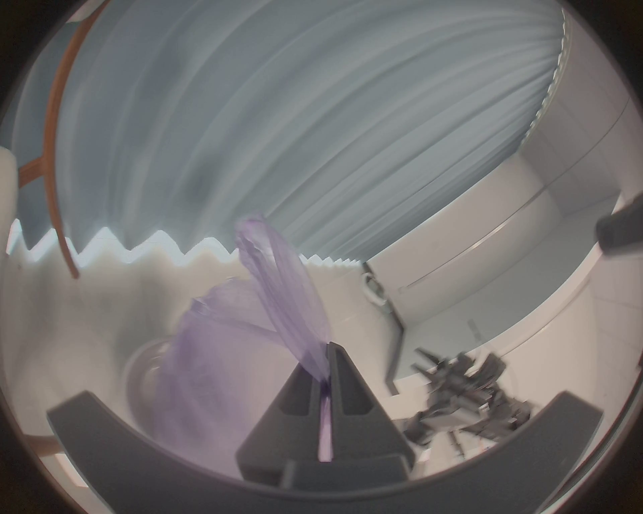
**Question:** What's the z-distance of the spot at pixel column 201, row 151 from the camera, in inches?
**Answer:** I'd say 14.2in.

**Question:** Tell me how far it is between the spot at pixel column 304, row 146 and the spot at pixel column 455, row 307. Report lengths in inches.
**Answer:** Just about 88.8in.

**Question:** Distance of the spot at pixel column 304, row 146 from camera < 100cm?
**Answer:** Yes

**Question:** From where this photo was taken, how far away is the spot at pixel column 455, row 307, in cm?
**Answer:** It's roughly 170.9cm from the lens.

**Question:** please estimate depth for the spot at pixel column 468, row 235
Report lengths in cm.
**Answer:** About 166.6cm.

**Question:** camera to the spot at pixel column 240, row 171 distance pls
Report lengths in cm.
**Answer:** Its depth is about 39.0cm.

